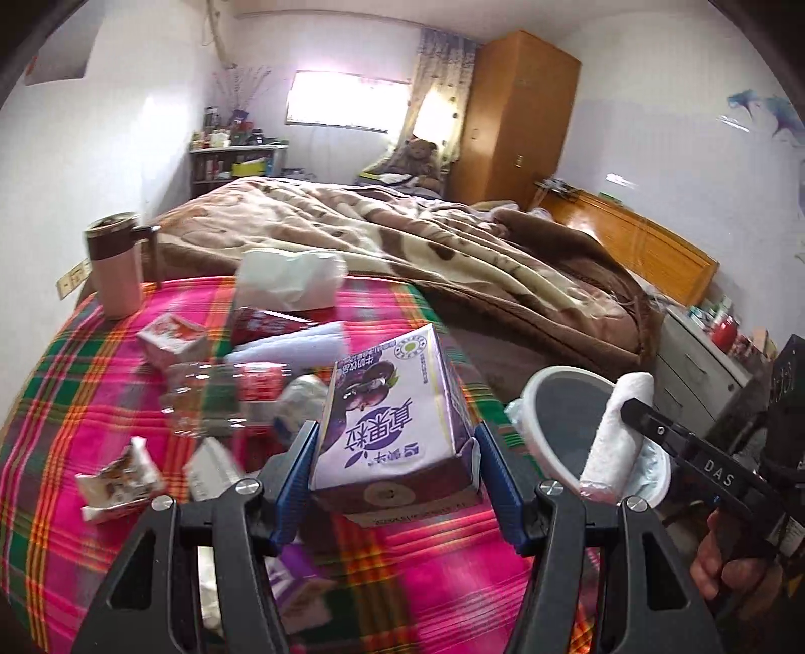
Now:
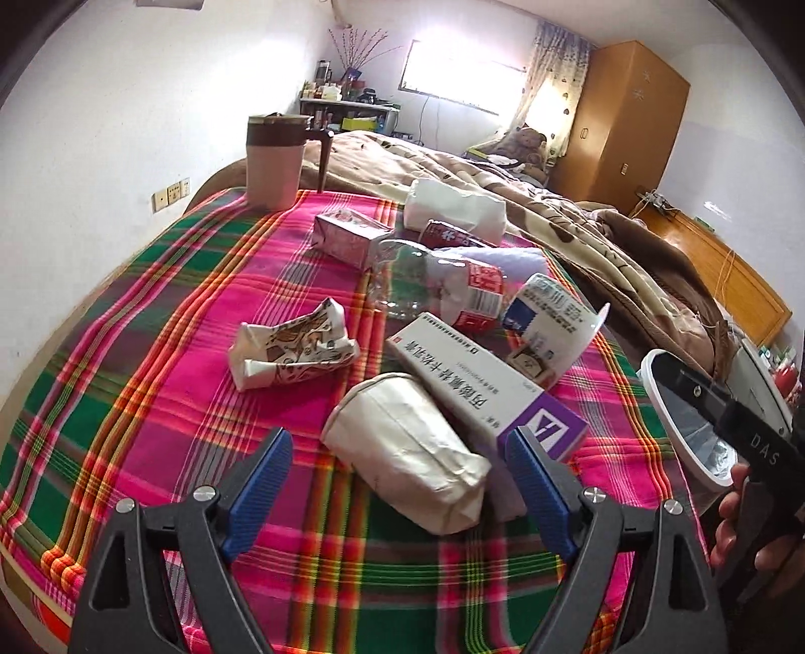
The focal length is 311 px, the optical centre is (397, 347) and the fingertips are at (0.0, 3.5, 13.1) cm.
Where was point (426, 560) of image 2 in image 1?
out of view
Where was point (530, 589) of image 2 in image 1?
out of view
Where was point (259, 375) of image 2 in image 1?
[94, 518]
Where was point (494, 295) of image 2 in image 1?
[273, 404]
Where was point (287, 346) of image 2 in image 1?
[117, 483]
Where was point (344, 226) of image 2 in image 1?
[157, 342]
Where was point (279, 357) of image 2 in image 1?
[112, 494]
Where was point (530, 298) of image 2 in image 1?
[287, 414]
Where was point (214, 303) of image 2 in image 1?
[73, 441]
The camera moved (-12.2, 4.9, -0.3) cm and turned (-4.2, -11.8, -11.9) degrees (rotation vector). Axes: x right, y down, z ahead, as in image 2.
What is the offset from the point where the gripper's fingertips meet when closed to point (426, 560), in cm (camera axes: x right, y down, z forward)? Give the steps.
Match in image 1: out of view, so can't triangulate
Estimated depth ≈ 12.5 cm
Right of the camera ≈ 1.4 cm
Down from the camera ≈ 10.4 cm
Offset = (right, down, depth) - fingertips = (1.4, 10.4, 12.5) - (0.0, 3.5, 13.1) = (1.4, 6.9, -0.6) cm
Between the fingers? no
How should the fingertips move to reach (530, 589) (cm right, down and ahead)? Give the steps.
Match in image 1: out of view, so can't triangulate
Estimated depth ≈ 11.6 cm
Right of the camera ≈ 7.0 cm
Down from the camera ≈ 12.9 cm
Offset = (right, down, depth) - fingertips = (7.0, 12.9, 11.6) - (0.0, 3.5, 13.1) = (7.0, 9.4, -1.5) cm
Between the fingers? no
